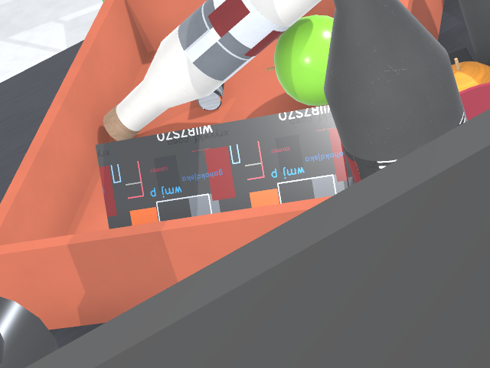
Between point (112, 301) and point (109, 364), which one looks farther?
point (112, 301)

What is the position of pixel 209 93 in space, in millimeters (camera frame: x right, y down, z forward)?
(-30, -75, 1217)

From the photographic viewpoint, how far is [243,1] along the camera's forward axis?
3.772 feet

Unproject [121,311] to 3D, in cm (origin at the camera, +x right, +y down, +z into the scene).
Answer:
(-9.0, 9.3, 106.5)

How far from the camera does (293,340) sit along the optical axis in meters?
0.53

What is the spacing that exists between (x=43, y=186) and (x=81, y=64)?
0.14 meters

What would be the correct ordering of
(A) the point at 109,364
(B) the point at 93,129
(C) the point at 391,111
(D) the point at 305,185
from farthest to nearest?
(B) the point at 93,129 > (D) the point at 305,185 > (C) the point at 391,111 > (A) the point at 109,364

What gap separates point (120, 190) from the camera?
1073 millimetres

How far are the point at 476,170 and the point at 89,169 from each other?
0.74 m

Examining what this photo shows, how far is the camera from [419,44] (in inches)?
32.87

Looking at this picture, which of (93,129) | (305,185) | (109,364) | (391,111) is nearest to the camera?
(109,364)

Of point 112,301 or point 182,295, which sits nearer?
point 182,295

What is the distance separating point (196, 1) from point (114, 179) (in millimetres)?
328

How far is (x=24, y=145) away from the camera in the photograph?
52.50 inches

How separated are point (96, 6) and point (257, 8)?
2.59m

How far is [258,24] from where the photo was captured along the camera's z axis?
1.15m

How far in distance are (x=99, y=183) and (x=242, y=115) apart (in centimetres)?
13.4

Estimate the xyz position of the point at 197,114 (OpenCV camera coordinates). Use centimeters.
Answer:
(-4.1, -6.0, 127.1)

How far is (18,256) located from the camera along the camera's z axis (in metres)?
1.05

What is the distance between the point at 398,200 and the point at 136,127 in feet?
2.44

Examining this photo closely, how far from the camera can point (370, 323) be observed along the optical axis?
543mm

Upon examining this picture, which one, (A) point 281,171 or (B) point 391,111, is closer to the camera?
(B) point 391,111

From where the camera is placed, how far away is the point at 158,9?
1.37 metres
